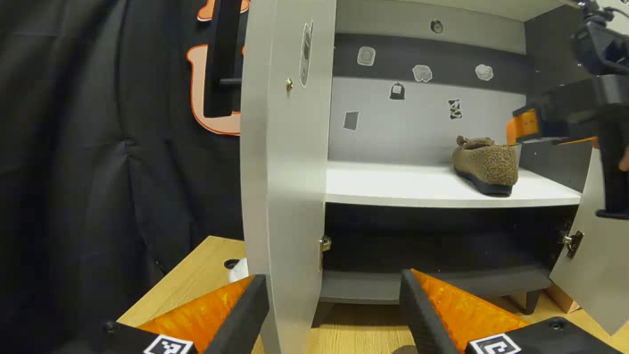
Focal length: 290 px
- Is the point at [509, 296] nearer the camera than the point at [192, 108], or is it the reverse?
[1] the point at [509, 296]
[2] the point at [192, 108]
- 1
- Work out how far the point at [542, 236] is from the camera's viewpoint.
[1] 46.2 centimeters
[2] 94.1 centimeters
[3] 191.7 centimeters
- 1
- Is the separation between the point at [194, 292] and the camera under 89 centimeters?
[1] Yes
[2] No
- 1
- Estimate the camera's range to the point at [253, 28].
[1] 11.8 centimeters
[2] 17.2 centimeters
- 1
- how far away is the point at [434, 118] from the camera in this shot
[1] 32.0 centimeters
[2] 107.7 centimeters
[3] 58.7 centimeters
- 3
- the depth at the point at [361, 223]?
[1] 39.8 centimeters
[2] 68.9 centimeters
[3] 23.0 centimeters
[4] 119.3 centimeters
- 2
